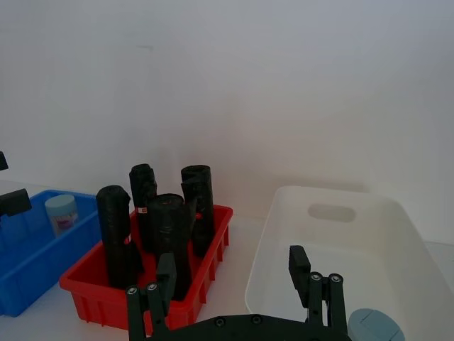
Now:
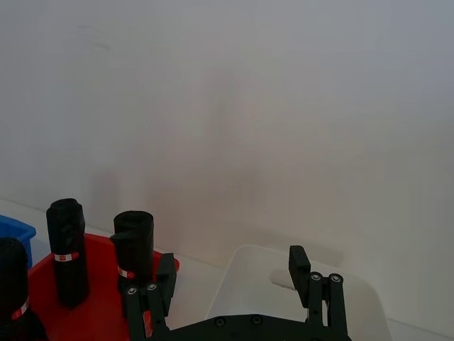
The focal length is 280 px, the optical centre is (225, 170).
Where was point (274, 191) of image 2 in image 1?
[302, 142]
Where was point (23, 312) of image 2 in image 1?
[129, 240]
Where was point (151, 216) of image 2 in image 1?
[208, 167]
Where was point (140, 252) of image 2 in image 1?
[204, 194]
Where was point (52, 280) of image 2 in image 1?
[136, 233]
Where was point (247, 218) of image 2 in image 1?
[282, 170]
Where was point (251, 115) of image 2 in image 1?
[274, 81]
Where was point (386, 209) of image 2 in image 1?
[400, 141]
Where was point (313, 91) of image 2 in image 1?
[322, 51]
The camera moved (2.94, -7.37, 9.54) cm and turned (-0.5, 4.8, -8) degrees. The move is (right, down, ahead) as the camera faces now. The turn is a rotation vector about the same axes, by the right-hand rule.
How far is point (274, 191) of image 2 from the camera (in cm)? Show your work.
Same point in image 1: (302, 142)
Lens distortion: small
With the camera's turn undone = (302, 142) rotated by (0.5, -4.8, 8) degrees = (281, 149)
Shift in y = 149 - 191 = -42 px
Pixels from centre = 149 - 170 = -21 px
Depth = (focal length * move down - pixels from centre * move ahead) / shift = (280 * (-7.37) - (-21) * 9.54) / (-42) = (-2063.6 - (-200.34)) / (-42) = -1863.26 / (-42) = 44.4 cm
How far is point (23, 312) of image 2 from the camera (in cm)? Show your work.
Same point in image 1: (129, 240)
Lens distortion: small
With the camera's turn undone = (129, 240) rotated by (0.5, -4.8, 8) degrees = (93, 224)
Shift in y = 224 - 312 = -88 px
Pixels from centre = 224 - 170 = 54 px
Depth = (focal length * move down - pixels from centre * move ahead) / shift = (280 * (-7.37) - 54 * 9.54) / (-88) = (-2063.6 - 515.16) / (-88) = -2578.76 / (-88) = 29.3 cm
